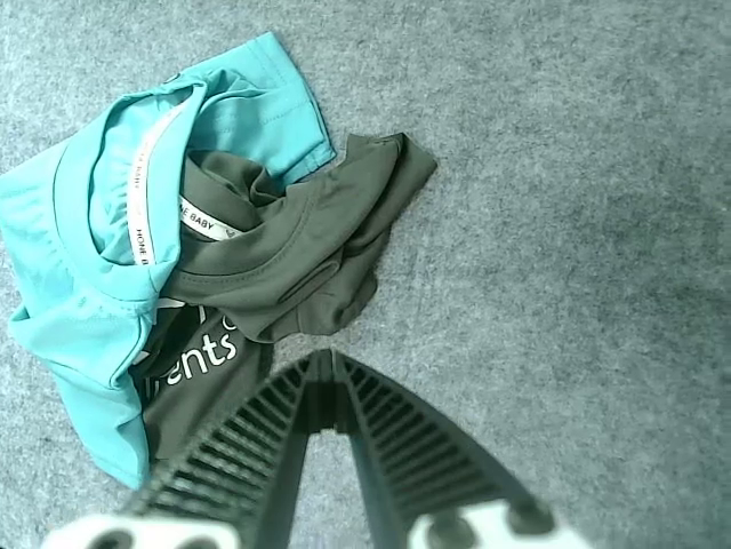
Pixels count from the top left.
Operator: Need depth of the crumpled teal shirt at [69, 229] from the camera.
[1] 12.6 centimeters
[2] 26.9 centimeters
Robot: 2
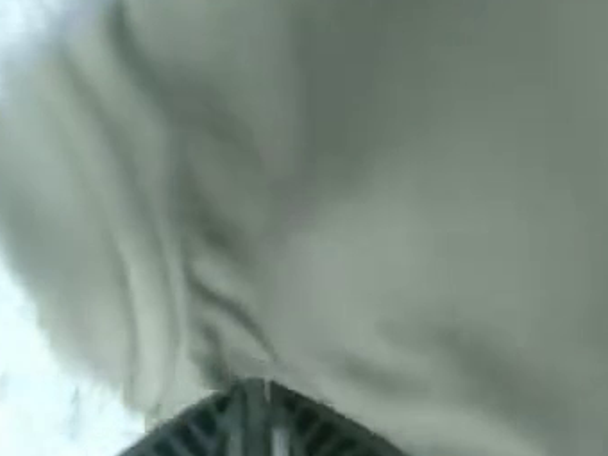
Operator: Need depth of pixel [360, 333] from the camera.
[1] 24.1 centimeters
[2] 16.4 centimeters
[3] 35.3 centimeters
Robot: 2
